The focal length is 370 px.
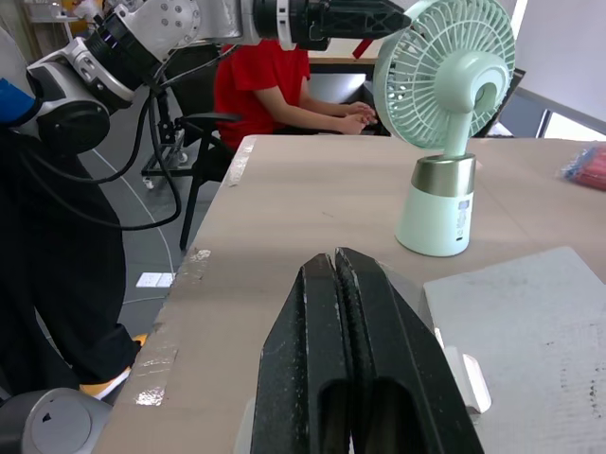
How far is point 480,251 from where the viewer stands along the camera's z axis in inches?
15.67

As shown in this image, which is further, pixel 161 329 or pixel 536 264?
pixel 161 329

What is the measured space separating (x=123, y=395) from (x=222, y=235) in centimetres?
20.5

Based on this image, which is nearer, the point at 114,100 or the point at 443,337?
the point at 443,337

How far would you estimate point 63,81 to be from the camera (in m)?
0.295

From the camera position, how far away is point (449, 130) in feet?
1.169

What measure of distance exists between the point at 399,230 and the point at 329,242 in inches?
3.11

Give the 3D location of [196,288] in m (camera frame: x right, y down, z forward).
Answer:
(-0.100, 0.056, 0.348)

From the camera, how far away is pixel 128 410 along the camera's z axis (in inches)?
9.53

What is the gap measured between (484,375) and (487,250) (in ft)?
0.863

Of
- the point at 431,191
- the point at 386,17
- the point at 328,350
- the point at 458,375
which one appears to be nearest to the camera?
the point at 328,350

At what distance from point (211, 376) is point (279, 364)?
226mm

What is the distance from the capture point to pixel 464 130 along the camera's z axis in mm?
352

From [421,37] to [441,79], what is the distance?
0.131 ft

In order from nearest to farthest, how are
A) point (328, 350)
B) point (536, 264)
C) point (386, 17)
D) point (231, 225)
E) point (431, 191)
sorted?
1. point (328, 350)
2. point (536, 264)
3. point (386, 17)
4. point (431, 191)
5. point (231, 225)

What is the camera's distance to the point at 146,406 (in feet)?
0.805

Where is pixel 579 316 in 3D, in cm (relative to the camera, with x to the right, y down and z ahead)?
(12.8, 4.1, 17.1)

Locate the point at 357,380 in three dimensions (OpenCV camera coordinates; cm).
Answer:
(0.9, 2.5, 6.2)

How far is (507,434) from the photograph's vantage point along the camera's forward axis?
0.144 m

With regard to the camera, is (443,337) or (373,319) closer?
(373,319)

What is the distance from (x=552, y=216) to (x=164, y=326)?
0.462 metres

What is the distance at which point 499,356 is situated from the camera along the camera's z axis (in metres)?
0.172

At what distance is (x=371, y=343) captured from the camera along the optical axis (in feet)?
0.204
